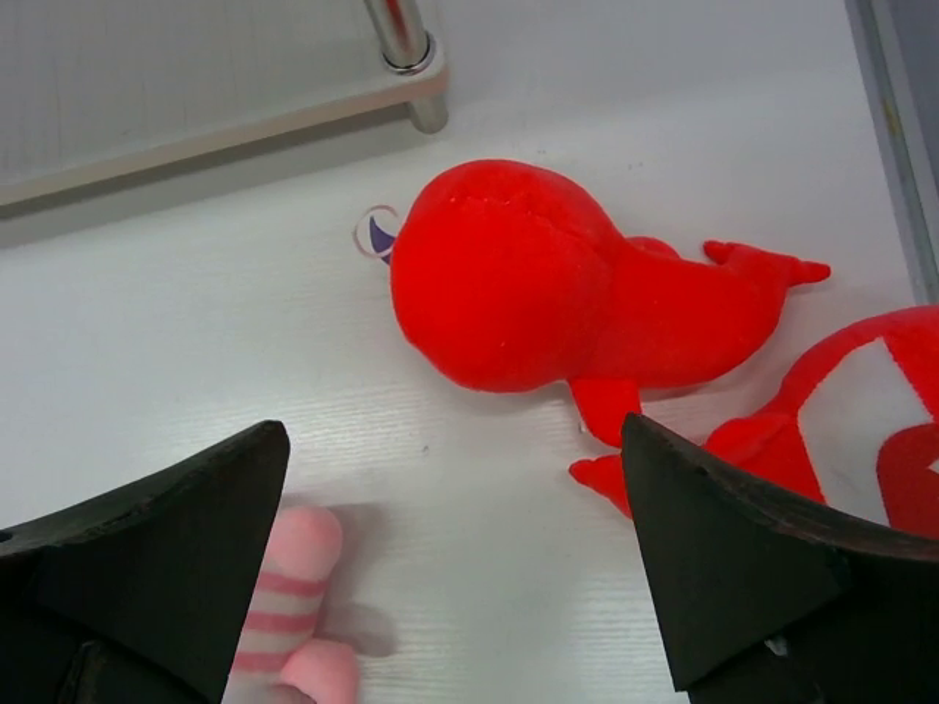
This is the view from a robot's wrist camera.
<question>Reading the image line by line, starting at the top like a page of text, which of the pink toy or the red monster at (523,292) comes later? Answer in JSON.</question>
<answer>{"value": "the pink toy"}</answer>
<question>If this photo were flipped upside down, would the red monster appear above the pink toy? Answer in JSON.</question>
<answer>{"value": "no"}</answer>
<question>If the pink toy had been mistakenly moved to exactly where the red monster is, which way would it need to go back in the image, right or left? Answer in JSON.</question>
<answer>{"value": "left"}</answer>
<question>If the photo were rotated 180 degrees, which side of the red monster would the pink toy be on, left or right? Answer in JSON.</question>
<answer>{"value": "right"}</answer>
